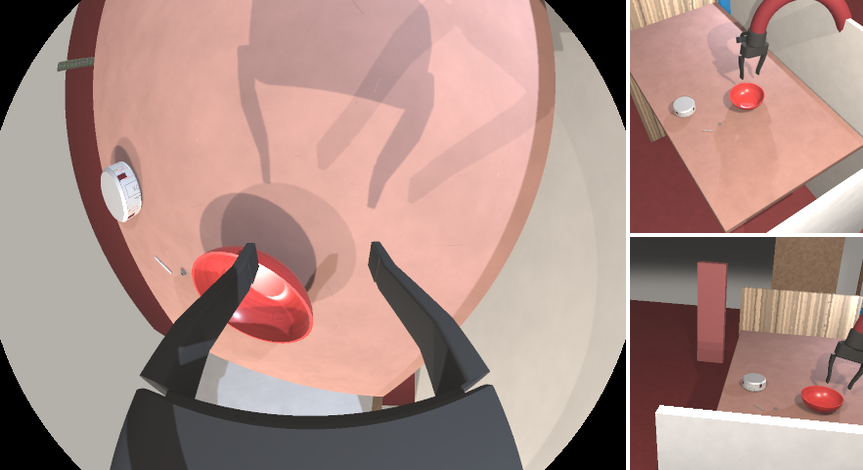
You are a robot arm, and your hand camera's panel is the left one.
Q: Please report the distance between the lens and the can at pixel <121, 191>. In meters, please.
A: It's about 0.18 m away.
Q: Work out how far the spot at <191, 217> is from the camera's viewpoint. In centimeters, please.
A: Roughly 21 cm from the viewpoint.
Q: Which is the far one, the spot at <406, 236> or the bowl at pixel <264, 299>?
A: My answer is the bowl at pixel <264, 299>.
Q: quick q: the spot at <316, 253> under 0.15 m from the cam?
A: No
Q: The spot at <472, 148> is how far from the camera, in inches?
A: Looks like 4 in.
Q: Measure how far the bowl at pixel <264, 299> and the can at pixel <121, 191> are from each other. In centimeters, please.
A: Just about 24 cm.
